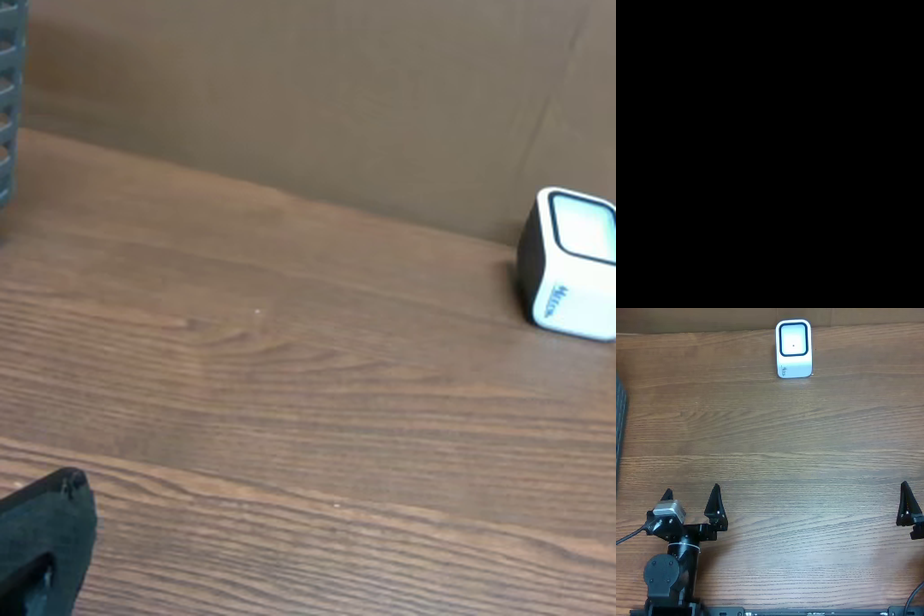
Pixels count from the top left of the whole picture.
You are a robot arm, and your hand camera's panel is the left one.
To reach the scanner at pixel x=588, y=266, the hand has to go right.
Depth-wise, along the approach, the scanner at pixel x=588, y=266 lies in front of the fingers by 375 millimeters.
